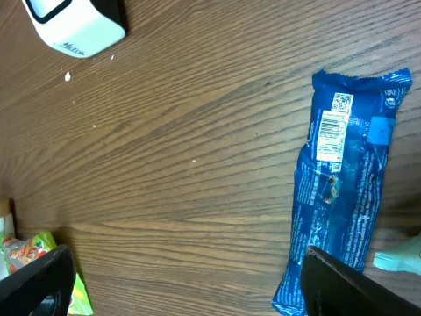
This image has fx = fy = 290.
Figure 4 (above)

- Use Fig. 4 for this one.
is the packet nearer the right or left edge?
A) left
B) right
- B) right
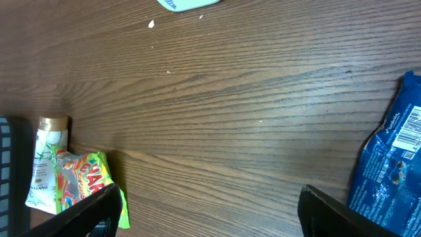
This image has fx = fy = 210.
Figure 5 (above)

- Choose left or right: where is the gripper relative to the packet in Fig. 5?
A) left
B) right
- A) left
